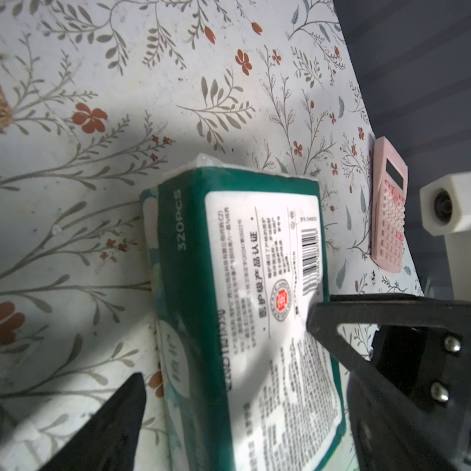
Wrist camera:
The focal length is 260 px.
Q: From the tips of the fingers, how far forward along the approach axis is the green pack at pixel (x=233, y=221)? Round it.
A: Along where the gripper points, the separation between its tips and the green pack at pixel (x=233, y=221) is 3 cm.
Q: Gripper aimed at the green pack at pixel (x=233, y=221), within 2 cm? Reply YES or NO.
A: NO
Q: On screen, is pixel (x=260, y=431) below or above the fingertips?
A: Pixel (x=260, y=431) appears below the fingertips in the image.
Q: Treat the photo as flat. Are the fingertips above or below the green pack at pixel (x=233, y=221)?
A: The fingertips appear below the green pack at pixel (x=233, y=221) in the photo.
